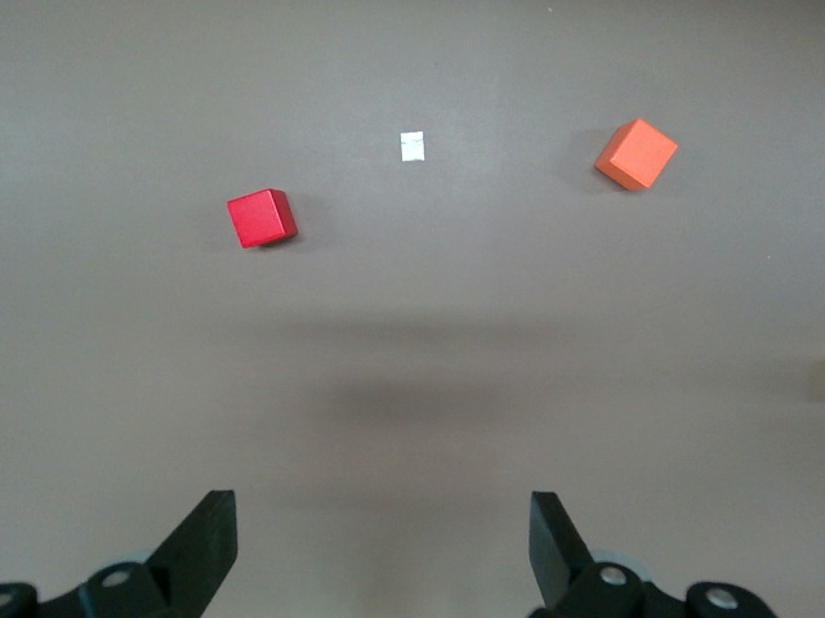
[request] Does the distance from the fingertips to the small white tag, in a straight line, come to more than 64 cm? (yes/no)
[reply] no
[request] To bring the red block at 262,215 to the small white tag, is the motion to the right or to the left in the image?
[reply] right
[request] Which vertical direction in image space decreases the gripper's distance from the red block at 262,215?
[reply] up
